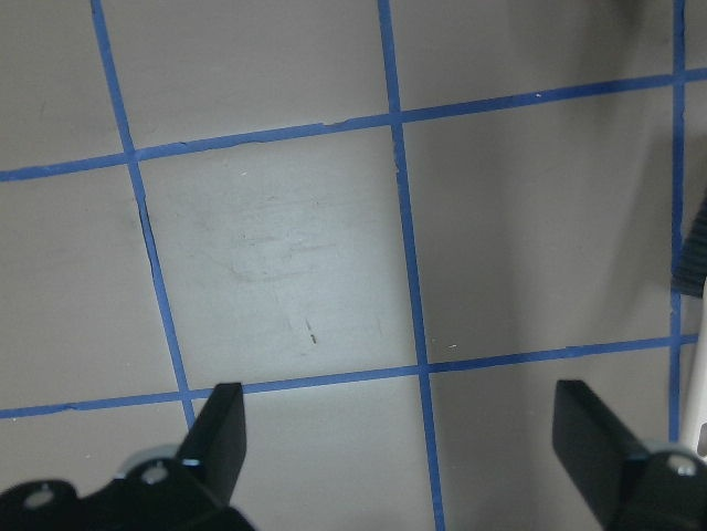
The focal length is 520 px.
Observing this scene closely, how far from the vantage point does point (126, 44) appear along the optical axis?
17.32 inches

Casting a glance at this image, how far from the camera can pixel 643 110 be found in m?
0.441

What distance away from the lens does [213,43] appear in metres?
0.438

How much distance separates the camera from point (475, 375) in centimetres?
50.4

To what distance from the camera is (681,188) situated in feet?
1.494

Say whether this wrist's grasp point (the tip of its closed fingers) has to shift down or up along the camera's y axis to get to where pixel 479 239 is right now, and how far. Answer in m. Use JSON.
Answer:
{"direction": "up", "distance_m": 0.061}

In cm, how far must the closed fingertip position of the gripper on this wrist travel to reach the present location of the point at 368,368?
35.2

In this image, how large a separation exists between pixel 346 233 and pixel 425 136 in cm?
11.1

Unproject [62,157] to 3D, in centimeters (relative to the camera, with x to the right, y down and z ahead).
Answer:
(-27.0, -9.6, 46.4)

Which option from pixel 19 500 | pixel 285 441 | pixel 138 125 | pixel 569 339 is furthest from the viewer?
pixel 285 441

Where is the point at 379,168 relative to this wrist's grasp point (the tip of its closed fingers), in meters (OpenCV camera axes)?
(0.004, -0.123, 0.300)

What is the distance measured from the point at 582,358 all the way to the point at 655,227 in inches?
5.45

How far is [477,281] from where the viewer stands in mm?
481

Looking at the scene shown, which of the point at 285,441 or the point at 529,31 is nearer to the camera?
the point at 529,31

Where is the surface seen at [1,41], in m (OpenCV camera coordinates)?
(-0.310, -0.192, 0.441)

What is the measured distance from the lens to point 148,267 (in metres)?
0.487

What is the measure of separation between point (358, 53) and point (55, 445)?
1.620ft

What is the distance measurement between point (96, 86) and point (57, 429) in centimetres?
34.5

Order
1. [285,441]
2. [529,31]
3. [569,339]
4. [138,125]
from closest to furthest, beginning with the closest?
[529,31] → [138,125] → [569,339] → [285,441]

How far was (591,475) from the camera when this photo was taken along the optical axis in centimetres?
12.0

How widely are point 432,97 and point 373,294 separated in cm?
18.4

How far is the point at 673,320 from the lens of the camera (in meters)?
0.485

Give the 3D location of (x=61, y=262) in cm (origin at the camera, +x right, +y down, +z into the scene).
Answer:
(-28.5, -0.1, 48.8)

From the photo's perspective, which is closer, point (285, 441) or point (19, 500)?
point (19, 500)

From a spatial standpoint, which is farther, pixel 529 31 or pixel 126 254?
pixel 126 254

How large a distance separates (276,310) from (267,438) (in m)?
0.139

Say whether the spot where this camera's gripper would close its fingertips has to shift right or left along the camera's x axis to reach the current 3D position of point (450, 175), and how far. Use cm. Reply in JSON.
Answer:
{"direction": "right", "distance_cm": 6.6}
